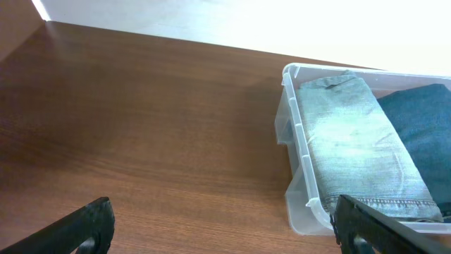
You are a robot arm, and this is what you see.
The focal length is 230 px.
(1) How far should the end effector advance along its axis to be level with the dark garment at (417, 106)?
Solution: Looks like 29 cm.
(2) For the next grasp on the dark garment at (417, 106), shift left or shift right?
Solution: From what I can see, right.
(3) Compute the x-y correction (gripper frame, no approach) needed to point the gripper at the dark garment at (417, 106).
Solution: You'd move 32 cm right and 6 cm down.
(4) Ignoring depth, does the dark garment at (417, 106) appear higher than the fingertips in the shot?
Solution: Yes.
